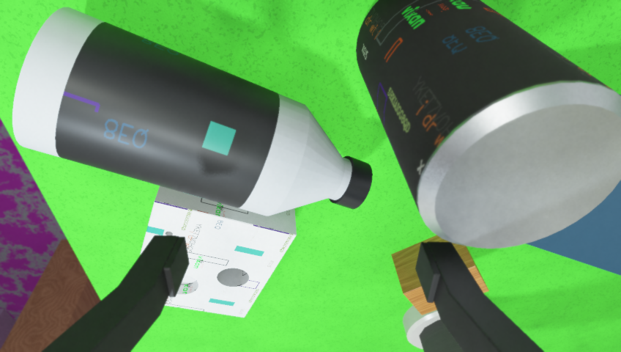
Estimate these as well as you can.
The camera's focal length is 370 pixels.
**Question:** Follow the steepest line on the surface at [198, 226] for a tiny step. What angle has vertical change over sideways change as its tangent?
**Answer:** 0 degrees.

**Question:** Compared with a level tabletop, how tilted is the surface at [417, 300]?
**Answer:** 0 degrees.

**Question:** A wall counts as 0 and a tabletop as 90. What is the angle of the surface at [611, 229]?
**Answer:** 60 degrees.

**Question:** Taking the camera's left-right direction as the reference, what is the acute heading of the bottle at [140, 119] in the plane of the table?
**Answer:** 27 degrees.

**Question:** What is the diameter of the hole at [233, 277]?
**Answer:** 22 mm.

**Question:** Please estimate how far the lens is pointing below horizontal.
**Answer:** 49 degrees.

